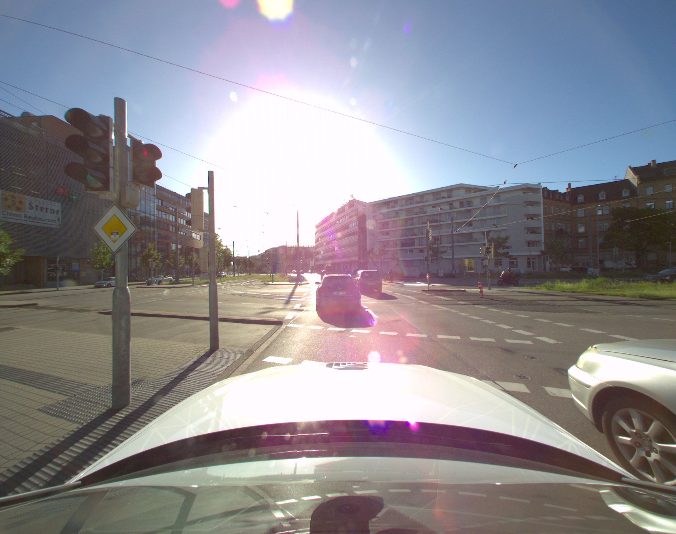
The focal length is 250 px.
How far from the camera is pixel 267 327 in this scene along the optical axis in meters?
7.13

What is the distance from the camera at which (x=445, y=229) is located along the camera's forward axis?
62.0 meters

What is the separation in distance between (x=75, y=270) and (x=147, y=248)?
1050 cm

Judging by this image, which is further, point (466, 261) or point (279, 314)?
point (466, 261)

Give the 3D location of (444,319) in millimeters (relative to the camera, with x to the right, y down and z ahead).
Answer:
(3352, 1611, 7904)

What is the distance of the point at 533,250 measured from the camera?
170ft

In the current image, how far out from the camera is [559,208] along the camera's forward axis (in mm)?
56405

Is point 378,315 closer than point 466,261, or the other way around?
point 378,315

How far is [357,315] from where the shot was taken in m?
9.03

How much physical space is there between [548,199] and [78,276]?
91613 mm

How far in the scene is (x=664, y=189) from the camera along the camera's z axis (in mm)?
50267

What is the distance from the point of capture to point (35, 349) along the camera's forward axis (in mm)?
5637

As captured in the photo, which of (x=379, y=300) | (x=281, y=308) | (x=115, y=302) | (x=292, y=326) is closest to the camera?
(x=292, y=326)

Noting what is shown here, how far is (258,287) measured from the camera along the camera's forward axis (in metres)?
27.6

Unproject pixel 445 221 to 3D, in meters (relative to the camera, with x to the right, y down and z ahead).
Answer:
(26.87, -11.29, 62.62)

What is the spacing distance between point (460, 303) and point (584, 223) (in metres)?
69.8

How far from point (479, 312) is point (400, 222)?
63.6 metres

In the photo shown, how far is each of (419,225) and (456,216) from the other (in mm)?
9133

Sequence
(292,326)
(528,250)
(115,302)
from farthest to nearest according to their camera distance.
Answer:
(528,250) > (115,302) > (292,326)

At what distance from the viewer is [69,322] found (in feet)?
30.5

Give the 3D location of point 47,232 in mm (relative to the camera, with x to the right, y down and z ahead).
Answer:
(-43648, -5187, 39169)

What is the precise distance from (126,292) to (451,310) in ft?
95.9

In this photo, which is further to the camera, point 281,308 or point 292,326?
point 281,308
